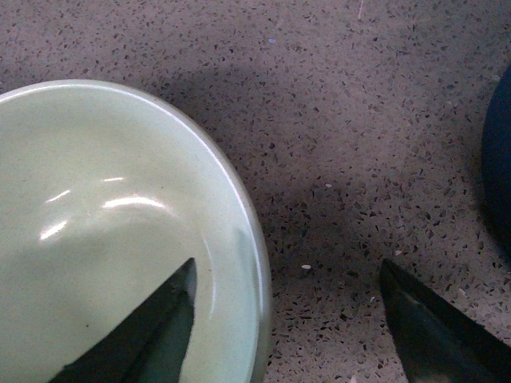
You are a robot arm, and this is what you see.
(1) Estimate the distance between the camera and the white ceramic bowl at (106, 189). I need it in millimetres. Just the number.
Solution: 140
